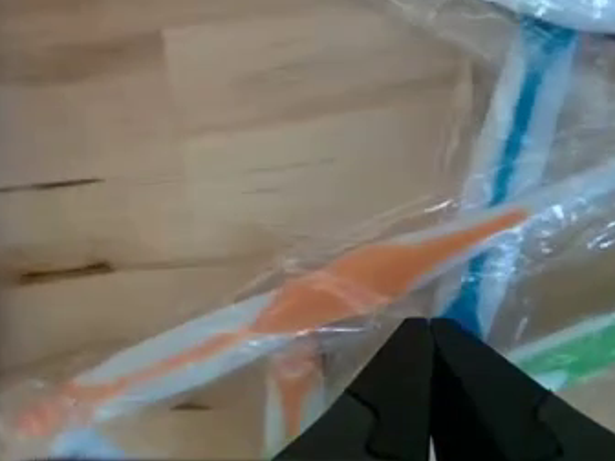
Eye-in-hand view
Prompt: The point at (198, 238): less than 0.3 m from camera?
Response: Yes

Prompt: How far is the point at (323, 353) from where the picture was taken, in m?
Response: Relative to the camera, the point at (323, 353) sits at a depth of 0.129 m.

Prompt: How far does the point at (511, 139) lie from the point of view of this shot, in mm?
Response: Along the camera's viewing axis, the point at (511, 139) is 111 mm out.

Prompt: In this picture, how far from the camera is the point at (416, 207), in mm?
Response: Relative to the camera, the point at (416, 207) sits at a depth of 120 mm.

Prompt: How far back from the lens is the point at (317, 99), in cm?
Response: Relative to the camera, the point at (317, 99) sits at a depth of 12.2 cm.

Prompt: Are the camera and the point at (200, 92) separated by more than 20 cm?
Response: No

